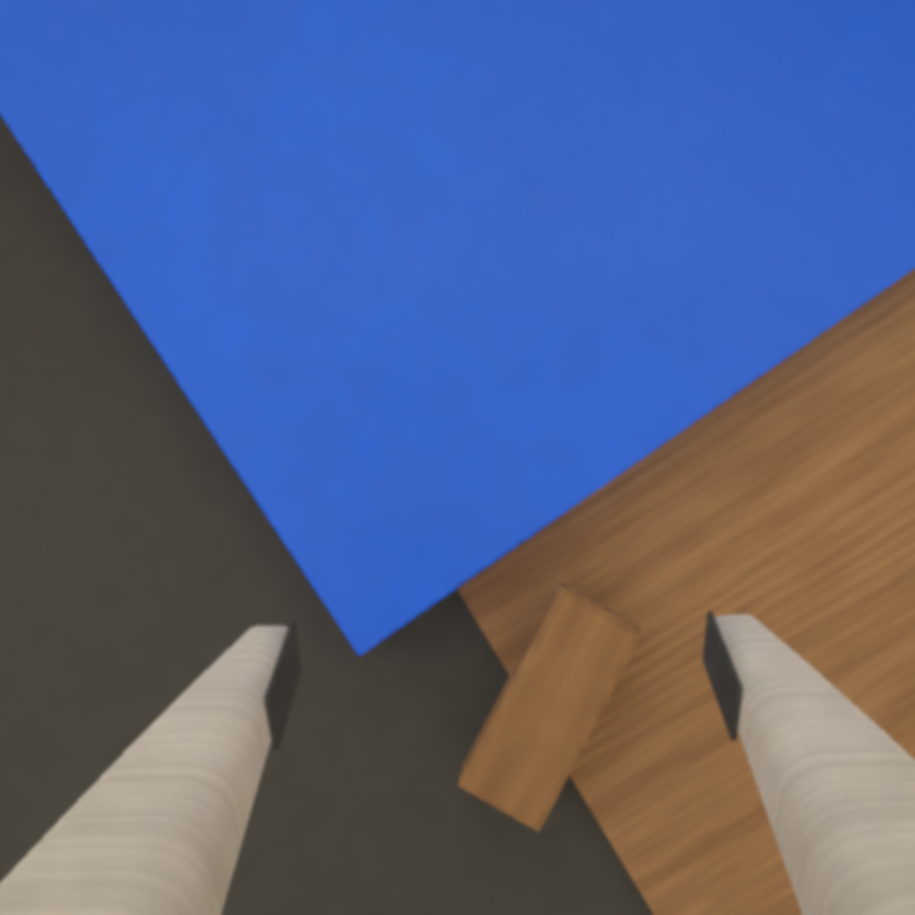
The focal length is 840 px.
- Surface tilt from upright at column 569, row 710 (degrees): 90 deg
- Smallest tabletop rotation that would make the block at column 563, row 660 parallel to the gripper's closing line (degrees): 60 deg
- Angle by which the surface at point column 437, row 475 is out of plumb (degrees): 90 deg
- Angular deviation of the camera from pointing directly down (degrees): 7 deg
